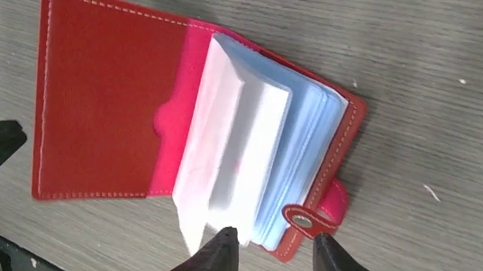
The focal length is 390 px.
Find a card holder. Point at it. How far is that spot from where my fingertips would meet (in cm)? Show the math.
Where the fingertips would meet: pixel (274, 238), depth ~ 14.9 cm
Card holder: pixel (122, 50), depth ~ 17.1 cm
Ahead = object depth - fingertip depth = 17.1 - 14.9 = 2.2 cm
Right of the fingertips ~ -6.8 cm
Down from the fingertips ~ -8.0 cm
Total distance = sqrt(ahead**2 + right**2 + down**2) = sqrt(2.2**2 + (-6.8)**2 + (-8.0)**2) = 10.7 cm
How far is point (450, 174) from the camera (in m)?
0.176
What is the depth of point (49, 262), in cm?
34.3
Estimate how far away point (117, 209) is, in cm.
27.7
